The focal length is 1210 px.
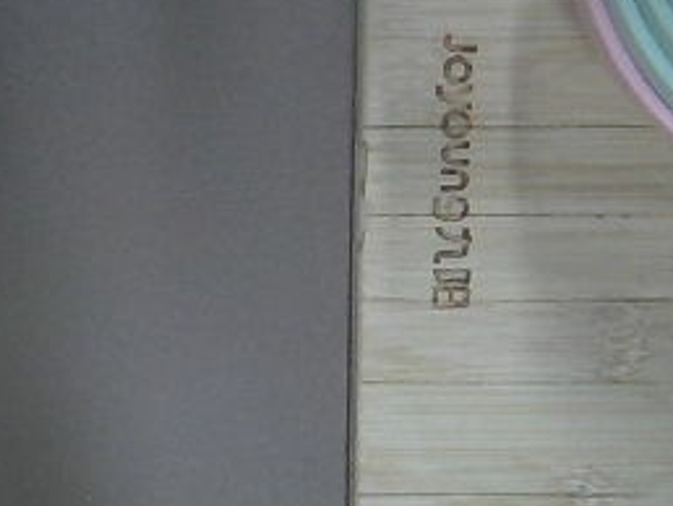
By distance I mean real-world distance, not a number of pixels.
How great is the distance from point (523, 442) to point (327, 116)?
0.337 feet

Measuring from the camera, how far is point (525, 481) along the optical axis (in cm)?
33.2

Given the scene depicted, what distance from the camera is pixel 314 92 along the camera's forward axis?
334mm

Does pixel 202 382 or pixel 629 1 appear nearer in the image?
pixel 629 1

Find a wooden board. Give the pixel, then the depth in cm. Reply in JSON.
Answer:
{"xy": [643, 329], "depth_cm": 33.4}

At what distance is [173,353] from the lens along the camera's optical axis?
33.3 centimetres

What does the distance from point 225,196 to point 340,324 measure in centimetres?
4.8

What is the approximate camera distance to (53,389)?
0.330 m

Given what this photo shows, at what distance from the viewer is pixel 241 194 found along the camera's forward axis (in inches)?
13.10

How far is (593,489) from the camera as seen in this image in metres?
0.334

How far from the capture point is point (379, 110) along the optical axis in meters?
0.324

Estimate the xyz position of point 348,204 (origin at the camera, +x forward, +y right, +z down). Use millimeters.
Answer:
(336, 3, -13)

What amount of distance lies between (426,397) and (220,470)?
0.061m

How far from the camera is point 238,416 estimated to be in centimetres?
33.5

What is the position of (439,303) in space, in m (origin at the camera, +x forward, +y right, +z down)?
(0.328, 0.027, 0.014)

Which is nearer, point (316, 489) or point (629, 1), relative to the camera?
point (629, 1)

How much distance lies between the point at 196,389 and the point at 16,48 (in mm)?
105
